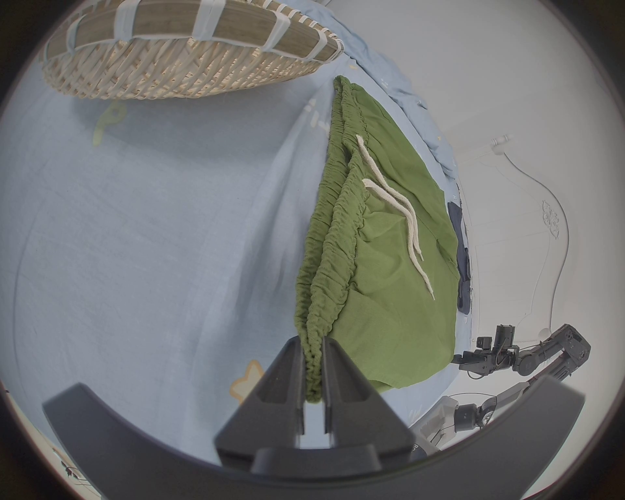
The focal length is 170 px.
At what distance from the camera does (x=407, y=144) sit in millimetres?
198

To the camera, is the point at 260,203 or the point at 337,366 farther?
the point at 260,203

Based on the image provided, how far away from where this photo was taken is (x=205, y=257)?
85 millimetres

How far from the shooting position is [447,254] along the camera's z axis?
0.314 meters

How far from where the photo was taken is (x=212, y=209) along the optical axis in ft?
0.297

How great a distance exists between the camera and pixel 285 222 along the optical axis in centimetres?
12.0

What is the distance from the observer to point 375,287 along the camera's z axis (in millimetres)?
126

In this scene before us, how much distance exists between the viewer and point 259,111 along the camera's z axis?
118 mm

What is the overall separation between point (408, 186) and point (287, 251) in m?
0.194

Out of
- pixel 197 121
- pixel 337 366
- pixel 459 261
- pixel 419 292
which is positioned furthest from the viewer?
pixel 459 261

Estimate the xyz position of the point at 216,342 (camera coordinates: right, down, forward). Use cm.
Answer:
(-5.3, 5.2, 7.9)

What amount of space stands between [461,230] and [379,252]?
0.787 metres

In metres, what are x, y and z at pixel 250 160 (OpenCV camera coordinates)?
(-0.044, -0.065, 0.109)

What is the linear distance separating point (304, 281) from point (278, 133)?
0.123 m

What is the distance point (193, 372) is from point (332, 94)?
334 mm

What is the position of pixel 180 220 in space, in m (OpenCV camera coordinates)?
(-0.074, -0.017, 0.079)

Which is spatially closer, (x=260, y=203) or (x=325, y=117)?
(x=260, y=203)

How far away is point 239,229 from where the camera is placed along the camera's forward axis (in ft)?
0.324

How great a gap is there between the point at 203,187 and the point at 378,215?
0.141 metres

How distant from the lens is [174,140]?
0.079 meters

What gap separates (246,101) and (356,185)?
0.402 feet

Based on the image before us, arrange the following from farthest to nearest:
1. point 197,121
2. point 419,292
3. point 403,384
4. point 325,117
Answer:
point 419,292
point 325,117
point 403,384
point 197,121

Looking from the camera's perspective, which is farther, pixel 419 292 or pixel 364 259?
pixel 419 292
